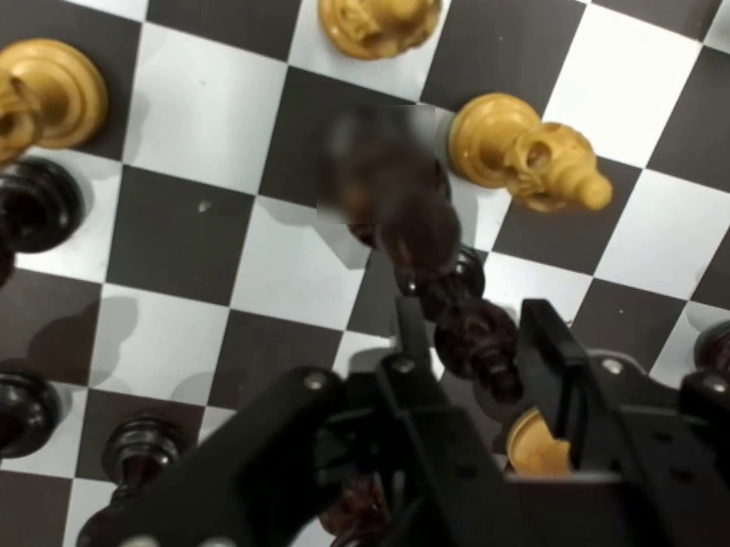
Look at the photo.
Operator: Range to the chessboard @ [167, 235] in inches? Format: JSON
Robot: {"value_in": 7.2}
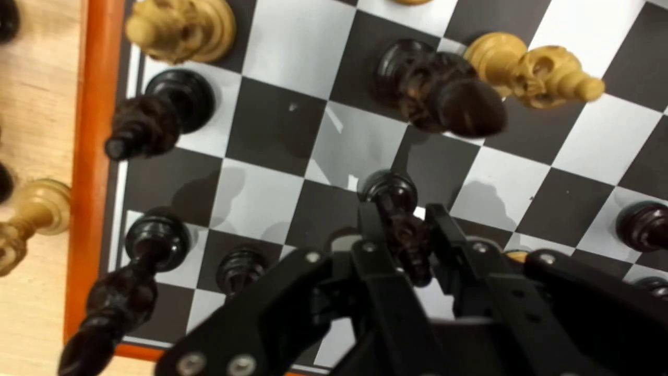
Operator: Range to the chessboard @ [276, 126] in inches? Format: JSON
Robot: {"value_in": 7.0}
